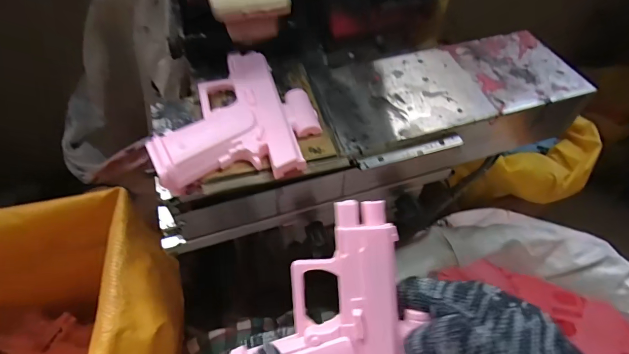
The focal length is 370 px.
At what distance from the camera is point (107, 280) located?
403 mm

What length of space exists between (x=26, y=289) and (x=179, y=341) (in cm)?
71.4

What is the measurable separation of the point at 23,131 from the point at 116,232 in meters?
0.92

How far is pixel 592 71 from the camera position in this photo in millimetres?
1364

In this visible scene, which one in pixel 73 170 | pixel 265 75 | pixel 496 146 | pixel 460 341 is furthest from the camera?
pixel 73 170

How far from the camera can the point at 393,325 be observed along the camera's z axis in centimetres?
22.5

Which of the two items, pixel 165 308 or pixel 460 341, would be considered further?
pixel 165 308

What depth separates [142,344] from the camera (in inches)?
14.96

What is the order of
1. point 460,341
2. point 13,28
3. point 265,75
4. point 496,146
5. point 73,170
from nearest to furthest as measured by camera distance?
point 460,341 < point 265,75 < point 496,146 < point 73,170 < point 13,28

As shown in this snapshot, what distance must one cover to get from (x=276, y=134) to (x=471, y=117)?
182 mm

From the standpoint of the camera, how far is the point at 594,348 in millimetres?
540

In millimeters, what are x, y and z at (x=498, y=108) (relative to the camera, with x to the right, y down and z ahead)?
(171, -64, 346)

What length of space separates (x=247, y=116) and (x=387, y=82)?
0.499 feet

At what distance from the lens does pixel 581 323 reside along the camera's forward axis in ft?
1.82

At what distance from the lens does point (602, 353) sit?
53.3 cm

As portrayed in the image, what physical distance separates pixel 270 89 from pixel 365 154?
0.10 metres

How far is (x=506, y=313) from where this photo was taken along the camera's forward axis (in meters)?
0.20

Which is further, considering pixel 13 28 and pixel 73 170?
pixel 13 28

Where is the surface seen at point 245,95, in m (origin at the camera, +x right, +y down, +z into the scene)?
(-0.057, -0.068, 0.308)

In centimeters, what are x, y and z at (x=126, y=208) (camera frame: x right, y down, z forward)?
(-22.9, 3.8, 45.2)

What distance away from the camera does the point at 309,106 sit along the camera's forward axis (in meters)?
0.31

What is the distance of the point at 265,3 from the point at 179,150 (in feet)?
0.38
